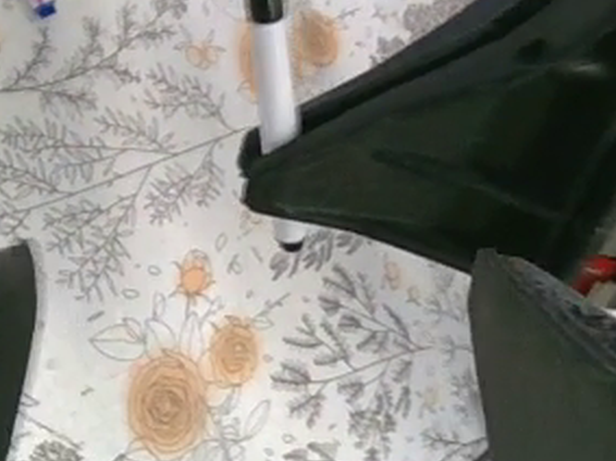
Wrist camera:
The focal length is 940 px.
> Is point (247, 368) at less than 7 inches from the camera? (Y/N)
N.
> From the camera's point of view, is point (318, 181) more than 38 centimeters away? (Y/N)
N.
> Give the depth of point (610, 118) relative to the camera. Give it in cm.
About 21.6 centimeters.
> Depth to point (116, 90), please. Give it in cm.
Roughly 38.3 centimeters from the viewpoint.
